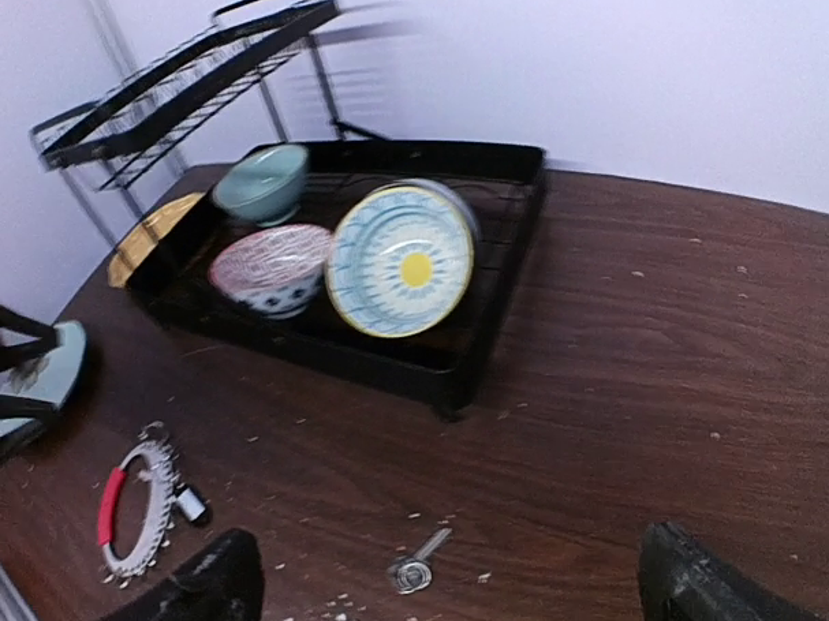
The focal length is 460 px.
end effector lateral offset to the blue flowered plate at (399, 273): left: 0.041 m
the blue flowered plate z-depth: 0.411 m
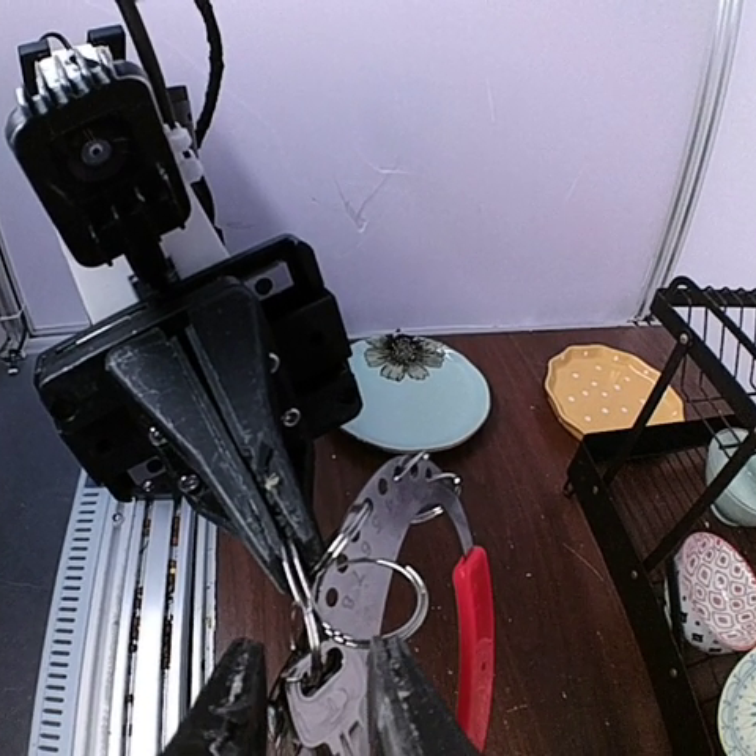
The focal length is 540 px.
end effector lateral offset to the silver key at (329, 712): right: 0.003 m
the silver key at (329, 712) z-depth: 0.094 m
